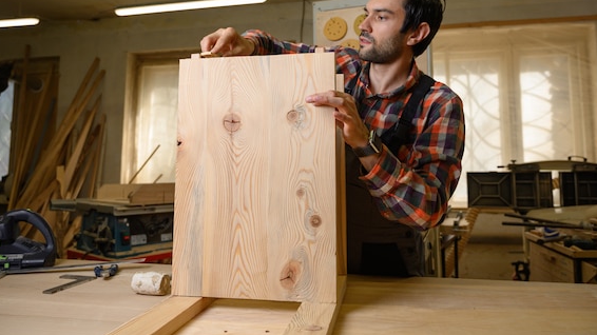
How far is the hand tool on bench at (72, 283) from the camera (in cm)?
128.6
